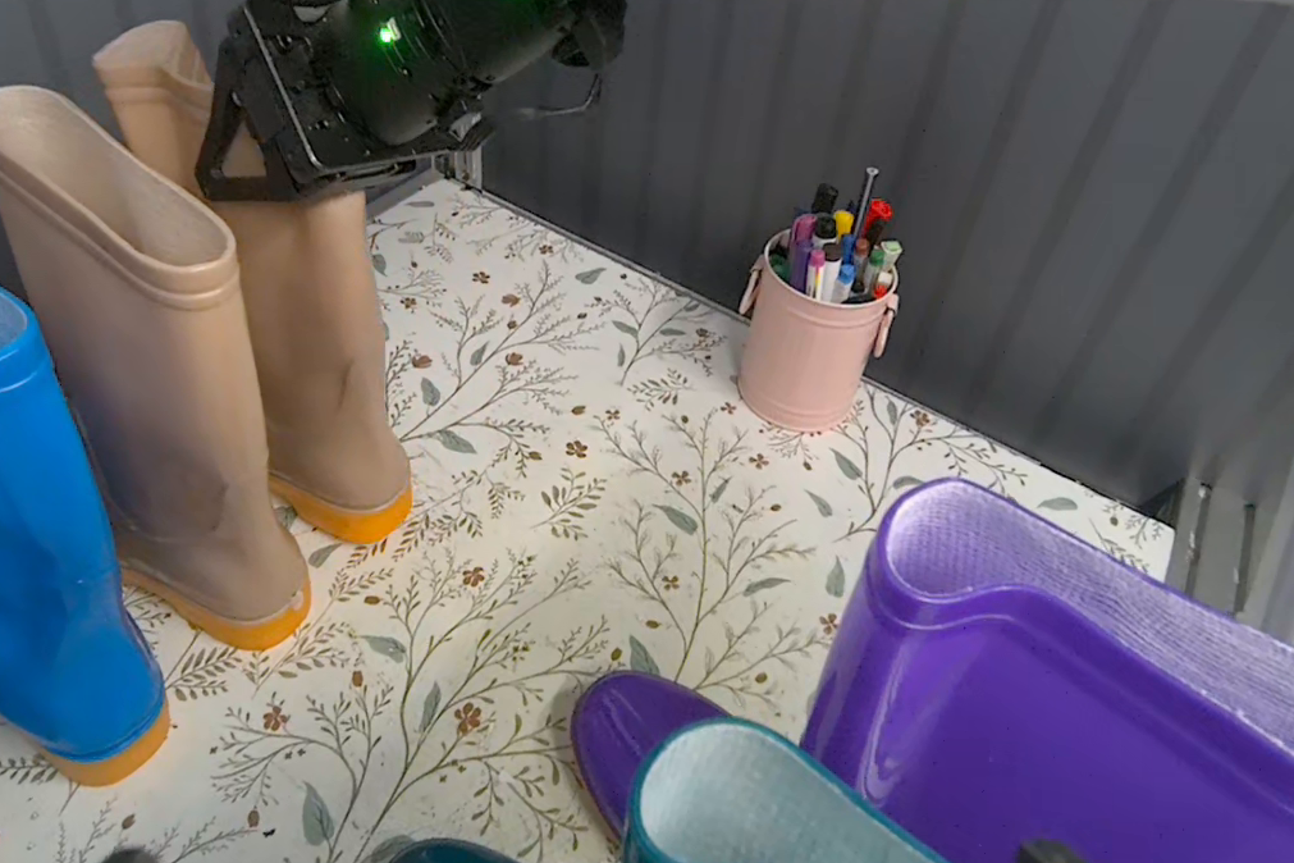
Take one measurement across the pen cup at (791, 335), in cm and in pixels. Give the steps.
Actual size ≈ 10.0 cm
Edge pixels: (740, 308), (862, 373)
Size in pixels = √((862 - 740)² + (373 - 308)²) = 138 px
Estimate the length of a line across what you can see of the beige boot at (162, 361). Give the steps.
Actual size ≈ 28.4 cm
Edge pixels: (72, 102), (262, 648)
Size in pixels = √((262 - 72)² + (648 - 102)²) = 578 px
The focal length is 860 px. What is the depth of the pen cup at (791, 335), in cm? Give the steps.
Depth = focal length × actual size / size in pixels = 860 × 10.0 / 138 = 62.3 cm
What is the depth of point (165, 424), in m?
0.379
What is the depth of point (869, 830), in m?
0.183
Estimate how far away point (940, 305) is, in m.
0.708
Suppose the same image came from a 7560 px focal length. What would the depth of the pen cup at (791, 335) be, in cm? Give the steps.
Depth = focal length × actual size / size in pixels = 7560 × 10.0 / 138 = 547.8 cm
